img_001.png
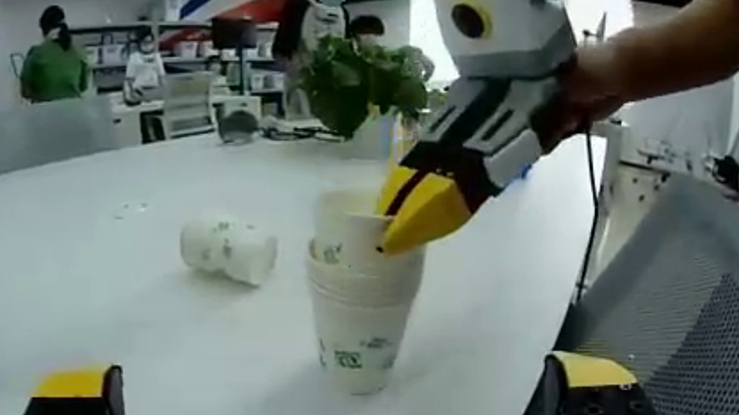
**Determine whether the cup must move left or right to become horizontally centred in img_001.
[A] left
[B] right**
[B] right

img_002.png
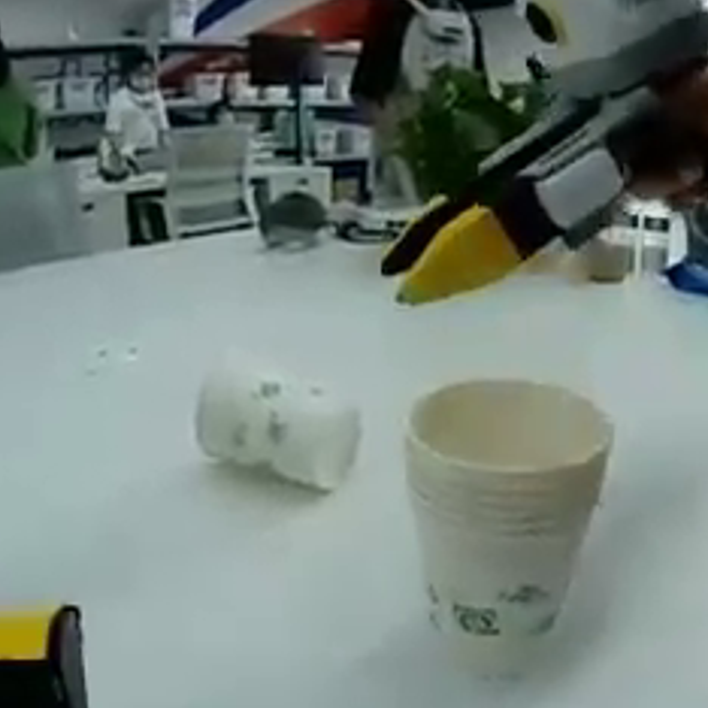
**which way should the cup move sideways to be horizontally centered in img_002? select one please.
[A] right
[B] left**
[B] left

